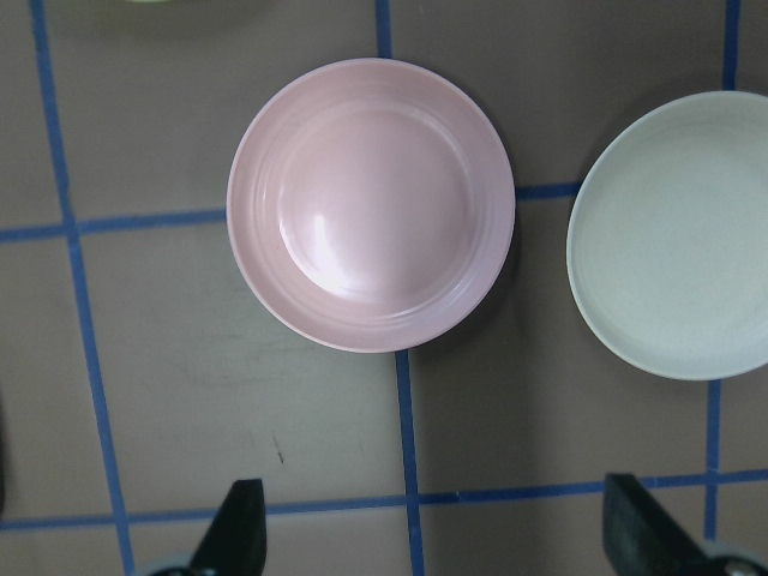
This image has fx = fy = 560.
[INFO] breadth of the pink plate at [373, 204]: 202 mm
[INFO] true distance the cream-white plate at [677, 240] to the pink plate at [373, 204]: 221 mm
